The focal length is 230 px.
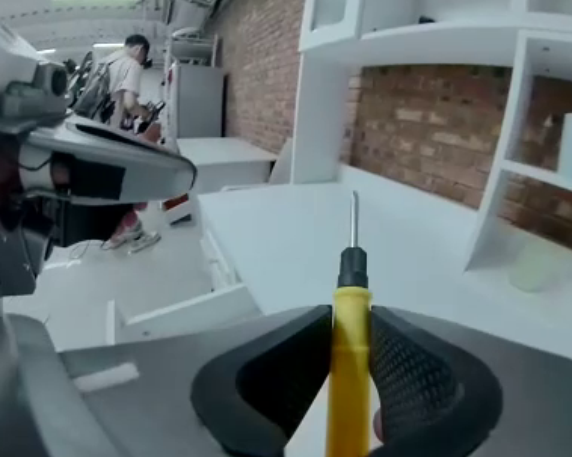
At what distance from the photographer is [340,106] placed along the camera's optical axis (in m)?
0.897

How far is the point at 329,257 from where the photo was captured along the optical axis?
49.9cm

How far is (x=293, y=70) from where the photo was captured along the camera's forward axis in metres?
1.326

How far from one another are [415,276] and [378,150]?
26.43 inches

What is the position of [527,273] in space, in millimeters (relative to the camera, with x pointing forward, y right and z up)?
(303, 483, -114)

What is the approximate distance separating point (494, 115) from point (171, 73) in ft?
10.060

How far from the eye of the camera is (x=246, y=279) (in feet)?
1.449

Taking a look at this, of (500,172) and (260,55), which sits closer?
(500,172)

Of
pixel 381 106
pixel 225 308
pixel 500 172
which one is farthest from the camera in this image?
pixel 381 106

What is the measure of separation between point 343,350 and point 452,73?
0.882 m

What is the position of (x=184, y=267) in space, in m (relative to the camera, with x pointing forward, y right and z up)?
(1.792, -0.779, -0.302)

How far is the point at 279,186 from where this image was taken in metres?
0.939

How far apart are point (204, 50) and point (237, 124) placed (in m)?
1.497

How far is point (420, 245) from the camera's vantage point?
20.58 inches

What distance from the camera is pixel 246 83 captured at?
1996mm

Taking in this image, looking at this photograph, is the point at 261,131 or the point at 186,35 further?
the point at 186,35

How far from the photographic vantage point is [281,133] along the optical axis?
159.5cm
